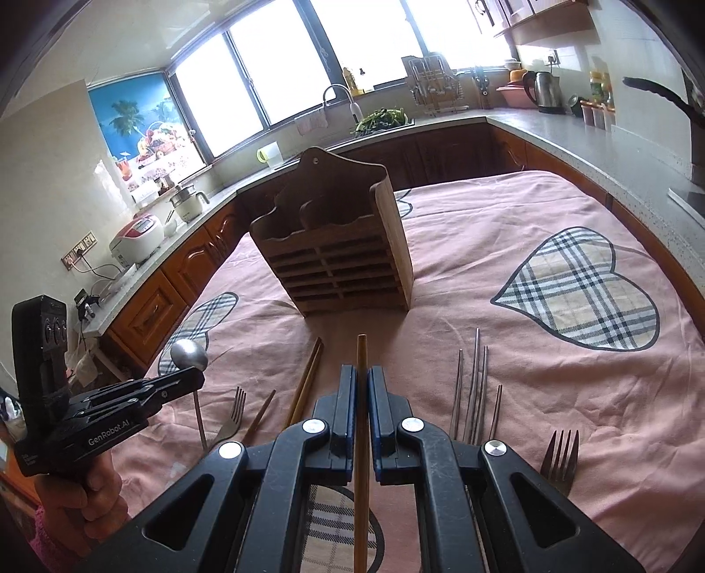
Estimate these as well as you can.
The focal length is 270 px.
From the look of it, the fork at (560, 459) is 0.12 m from the camera.
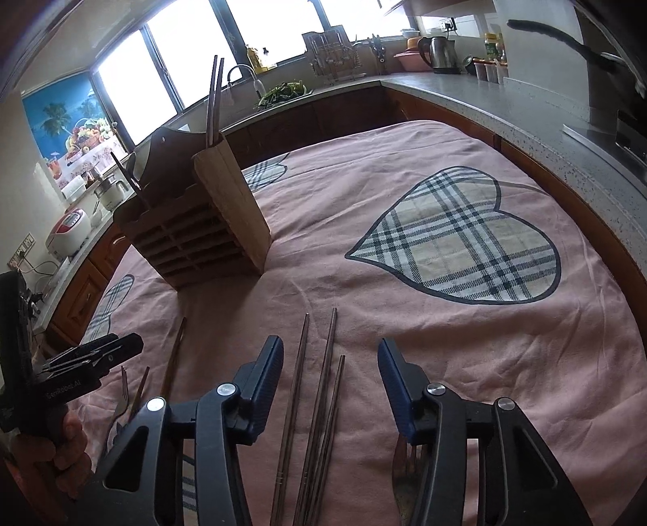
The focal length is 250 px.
From the look of it, pixel (440, 402) is 0.07 m from the camera.
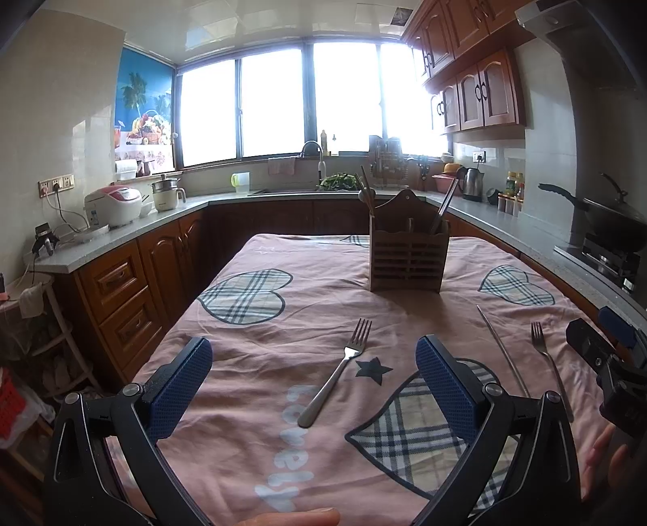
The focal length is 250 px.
From the look of it, the metal fork at (338, 372) is 0.27 m from the camera.
